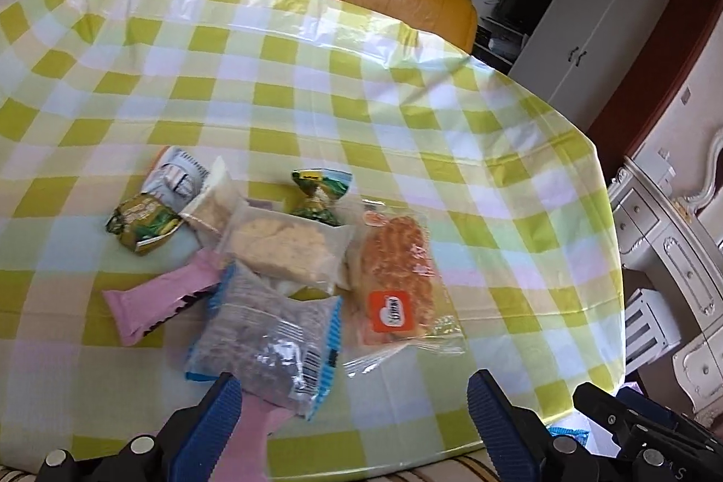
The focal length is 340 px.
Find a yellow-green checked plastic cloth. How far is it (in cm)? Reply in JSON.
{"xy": [328, 64], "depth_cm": 45.6}
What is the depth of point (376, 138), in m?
0.424
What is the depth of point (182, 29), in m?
0.343
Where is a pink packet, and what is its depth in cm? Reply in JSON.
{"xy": [140, 308], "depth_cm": 16.4}
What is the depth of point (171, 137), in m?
0.293
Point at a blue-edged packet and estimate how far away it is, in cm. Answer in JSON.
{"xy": [277, 343], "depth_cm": 17.1}
